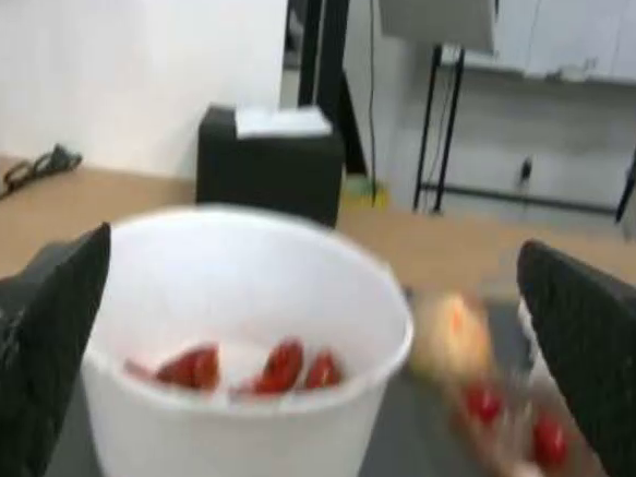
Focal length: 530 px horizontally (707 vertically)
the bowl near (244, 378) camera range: 41cm.
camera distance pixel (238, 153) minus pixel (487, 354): 21cm.
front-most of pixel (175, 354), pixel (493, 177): Pixel (175, 354).
